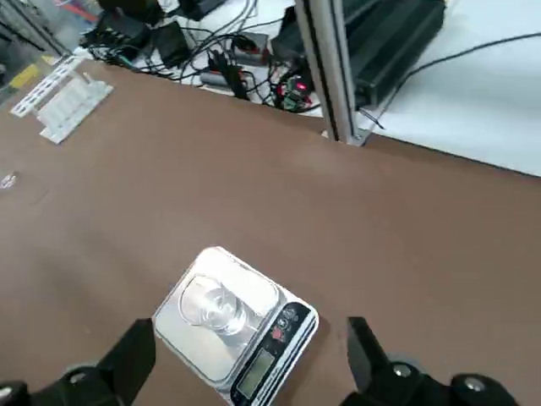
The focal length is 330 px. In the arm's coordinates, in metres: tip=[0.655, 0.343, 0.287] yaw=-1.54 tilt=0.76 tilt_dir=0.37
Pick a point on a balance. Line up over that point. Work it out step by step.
Balance: at (255, 361)
Going straight down, the gripper lands at: (340, 378)
Offset right in the image ≈ -0.097 m
Offset up in the image ≈ 0.021 m
Image right, in the arm's axes = (cos(yaw), sin(yaw)) = (cos(-1.54), sin(-1.54)) = (0.031, -1.000)
Image up, in the arm's axes = (-sin(yaw), cos(yaw)) = (1.000, 0.031)
Move = offset right · image right + offset up · image up = -0.097 · (0.031, -1.000) + 0.021 · (1.000, 0.031) = (0.018, 0.098) m
New position = tip + move = (0.655, 0.343) + (0.018, 0.098) = (0.673, 0.441) m
Distance to move = √(0.018² + 0.098²) = 0.100 m
Lined up before moving (within 0.02 m)? 0.100 ≥ 0.02, so no
